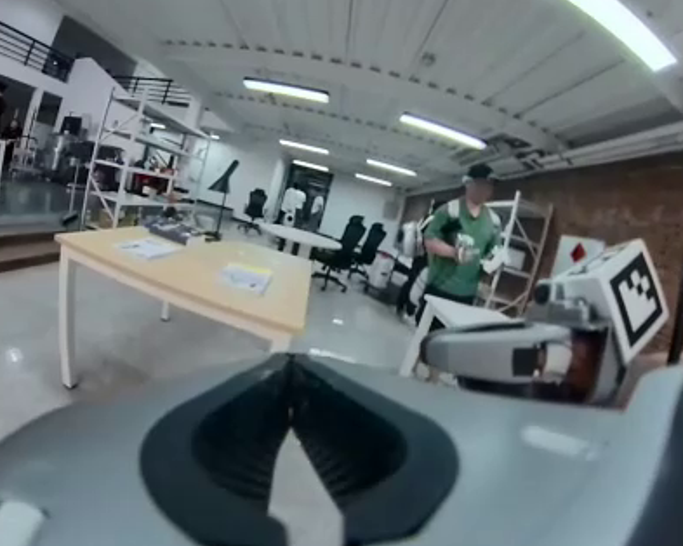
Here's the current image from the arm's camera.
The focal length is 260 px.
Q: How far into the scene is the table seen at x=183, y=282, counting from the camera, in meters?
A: 0.749 meters.
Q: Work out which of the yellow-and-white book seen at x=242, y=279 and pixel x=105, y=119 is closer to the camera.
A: The yellow-and-white book seen at x=242, y=279.
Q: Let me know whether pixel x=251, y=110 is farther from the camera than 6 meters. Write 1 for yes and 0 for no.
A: 0
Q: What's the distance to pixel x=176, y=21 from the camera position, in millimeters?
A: 1733 millimeters.
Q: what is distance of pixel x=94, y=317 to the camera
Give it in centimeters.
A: 129.3 centimeters.
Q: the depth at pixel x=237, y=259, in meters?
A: 1.192 meters.
